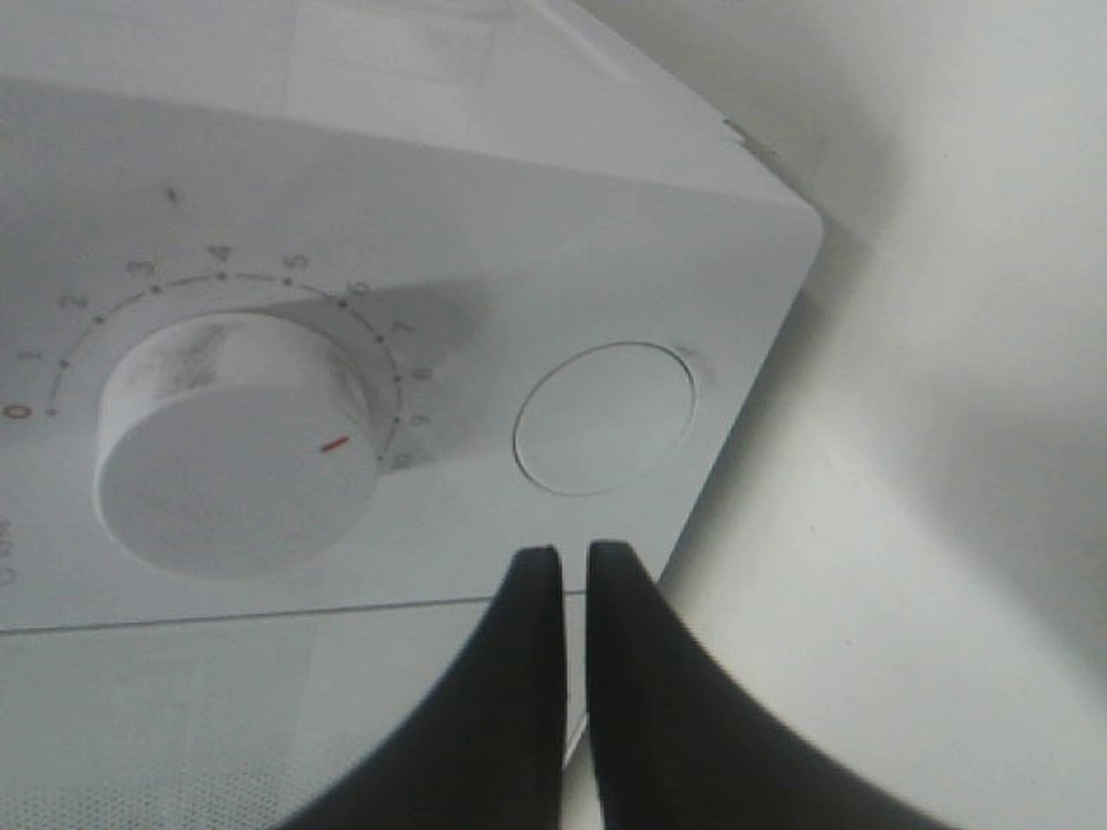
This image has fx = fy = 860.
<question>To grasp the round button at column 606, row 415, what opening width is needed in mm?</question>
<answer>The span of the round button at column 606, row 415 from edge to edge is 35 millimetres.</answer>
<question>Give me the range from the camera to the round button at column 606, row 415. Give it in mm.</question>
<answer>Along the camera's viewing axis, the round button at column 606, row 415 is 160 millimetres out.</answer>
